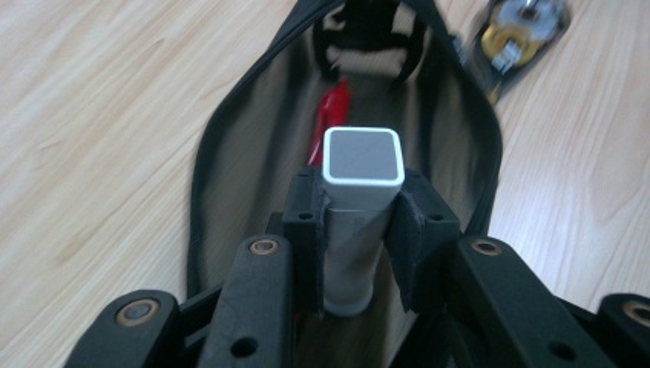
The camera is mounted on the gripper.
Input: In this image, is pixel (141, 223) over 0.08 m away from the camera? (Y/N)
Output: Y.
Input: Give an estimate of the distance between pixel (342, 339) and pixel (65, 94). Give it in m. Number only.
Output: 0.228
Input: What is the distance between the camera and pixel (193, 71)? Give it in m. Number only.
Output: 0.216
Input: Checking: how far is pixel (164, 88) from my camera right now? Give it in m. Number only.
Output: 0.212
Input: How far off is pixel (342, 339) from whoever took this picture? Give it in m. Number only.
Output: 0.150
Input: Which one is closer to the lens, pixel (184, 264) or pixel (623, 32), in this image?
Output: pixel (184, 264)
